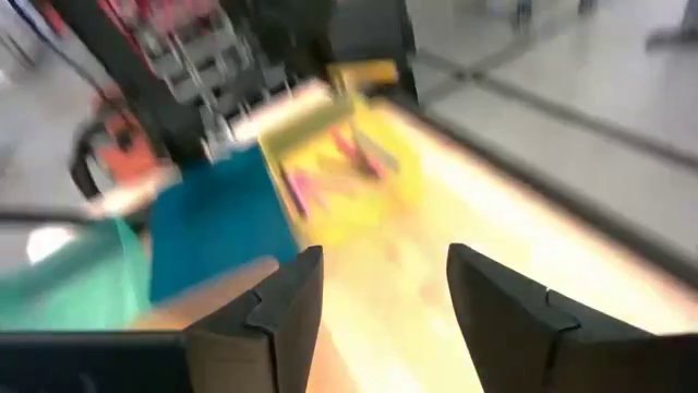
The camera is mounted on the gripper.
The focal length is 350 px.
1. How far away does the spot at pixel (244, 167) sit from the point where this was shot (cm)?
61.0
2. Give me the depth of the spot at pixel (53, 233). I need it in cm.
64.5
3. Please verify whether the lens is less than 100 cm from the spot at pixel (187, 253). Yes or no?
yes
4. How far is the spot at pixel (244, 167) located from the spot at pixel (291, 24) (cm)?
32.6
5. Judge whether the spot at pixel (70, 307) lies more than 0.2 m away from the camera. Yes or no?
yes
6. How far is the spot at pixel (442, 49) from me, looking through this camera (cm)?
264.9
